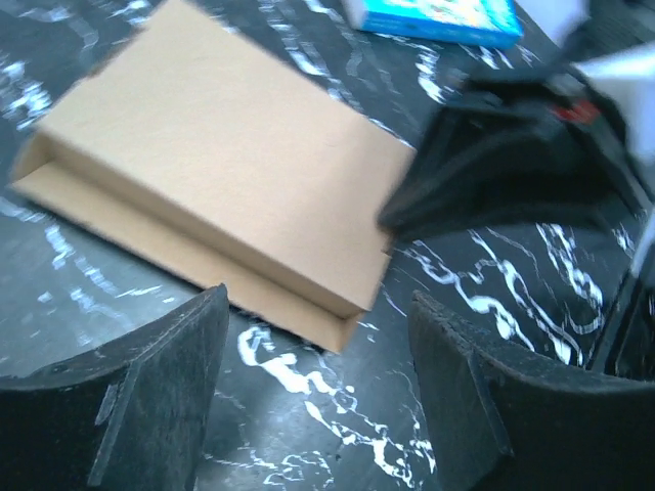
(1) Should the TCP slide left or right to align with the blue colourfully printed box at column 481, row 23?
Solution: Right.
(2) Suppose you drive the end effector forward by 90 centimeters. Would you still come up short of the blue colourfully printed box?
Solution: No.
